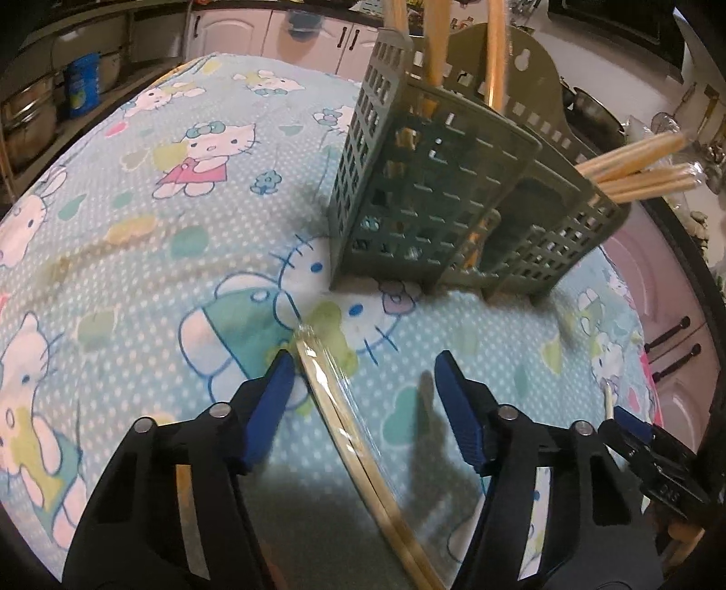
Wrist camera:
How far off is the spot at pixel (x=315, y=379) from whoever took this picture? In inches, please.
Depth: 4.4 in.
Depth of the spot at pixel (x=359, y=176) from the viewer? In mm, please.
Somewhere near 107 mm.
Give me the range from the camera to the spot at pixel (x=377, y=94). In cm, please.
It's about 9.6 cm away.
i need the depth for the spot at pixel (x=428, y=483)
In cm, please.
It's 9.8 cm away.
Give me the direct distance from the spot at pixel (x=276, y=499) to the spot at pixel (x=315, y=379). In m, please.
Just about 0.053 m.
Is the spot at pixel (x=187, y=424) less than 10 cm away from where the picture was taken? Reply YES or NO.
YES.
